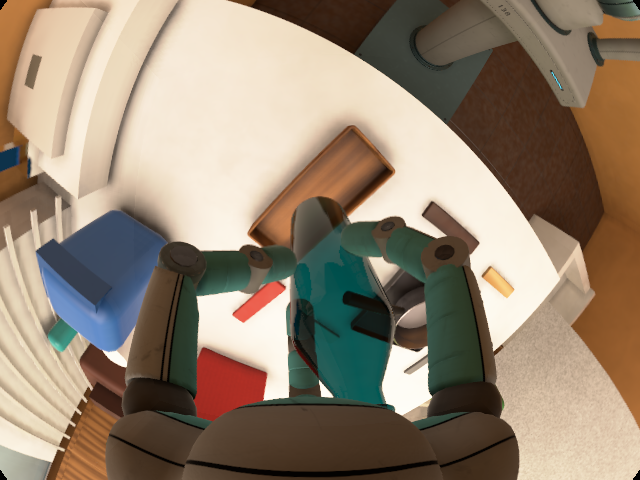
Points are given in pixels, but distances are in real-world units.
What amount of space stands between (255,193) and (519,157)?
1670 mm

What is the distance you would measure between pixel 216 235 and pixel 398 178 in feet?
1.031

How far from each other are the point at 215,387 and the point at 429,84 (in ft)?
3.935

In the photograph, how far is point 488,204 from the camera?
363 mm

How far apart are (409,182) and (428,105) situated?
2.186 ft

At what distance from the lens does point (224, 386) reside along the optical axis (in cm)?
45.9

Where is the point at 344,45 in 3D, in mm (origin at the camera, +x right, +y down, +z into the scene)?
(119, -947, 881)

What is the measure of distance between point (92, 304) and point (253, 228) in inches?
10.03

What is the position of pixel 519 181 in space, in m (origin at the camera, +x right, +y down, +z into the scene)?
(1.358, -0.398, 1.181)

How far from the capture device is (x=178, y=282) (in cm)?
7.6

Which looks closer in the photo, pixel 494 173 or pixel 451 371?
pixel 451 371

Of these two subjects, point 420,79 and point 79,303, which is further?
point 420,79

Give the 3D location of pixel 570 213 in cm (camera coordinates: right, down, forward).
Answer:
(227.3, -24.0, 127.8)

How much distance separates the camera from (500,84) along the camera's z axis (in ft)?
2.982

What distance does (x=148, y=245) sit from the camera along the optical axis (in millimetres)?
320

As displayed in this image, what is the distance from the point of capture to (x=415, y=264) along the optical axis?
100 mm

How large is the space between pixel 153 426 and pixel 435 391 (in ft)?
0.245

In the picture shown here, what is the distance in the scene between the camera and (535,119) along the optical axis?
97.6 centimetres

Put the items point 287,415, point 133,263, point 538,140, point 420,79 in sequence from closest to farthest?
point 287,415
point 133,263
point 420,79
point 538,140

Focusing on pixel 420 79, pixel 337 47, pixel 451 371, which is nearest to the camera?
pixel 451 371

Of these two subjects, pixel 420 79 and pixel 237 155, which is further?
pixel 420 79

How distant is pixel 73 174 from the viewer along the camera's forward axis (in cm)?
22.7

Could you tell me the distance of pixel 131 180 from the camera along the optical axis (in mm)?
329
